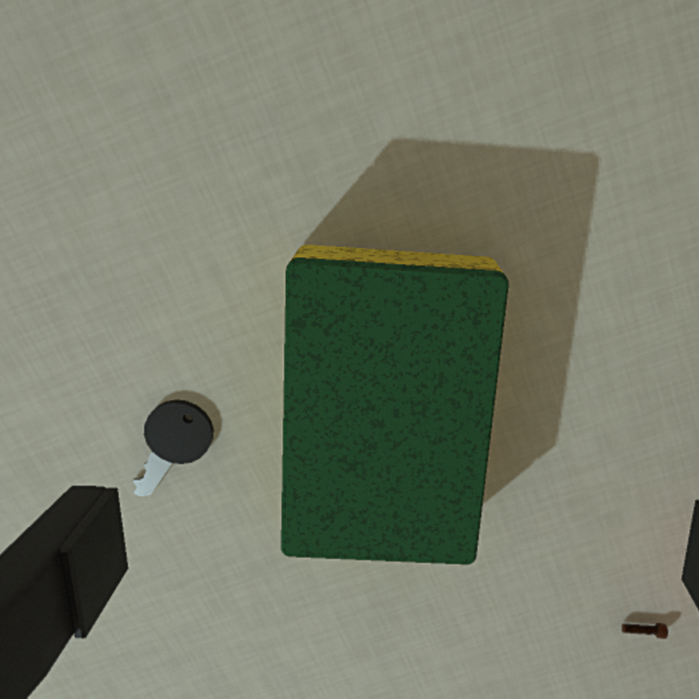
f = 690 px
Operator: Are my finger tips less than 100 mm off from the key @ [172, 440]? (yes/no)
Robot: no
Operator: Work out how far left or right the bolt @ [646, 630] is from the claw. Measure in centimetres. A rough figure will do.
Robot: right 10 cm
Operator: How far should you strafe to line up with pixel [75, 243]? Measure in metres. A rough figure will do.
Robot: left 0.12 m
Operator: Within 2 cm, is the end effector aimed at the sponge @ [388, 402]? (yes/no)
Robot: no
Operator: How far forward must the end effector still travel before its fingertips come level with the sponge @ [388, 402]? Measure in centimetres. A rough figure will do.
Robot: 12 cm
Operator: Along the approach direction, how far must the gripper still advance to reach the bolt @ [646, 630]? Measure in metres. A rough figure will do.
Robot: 0.15 m
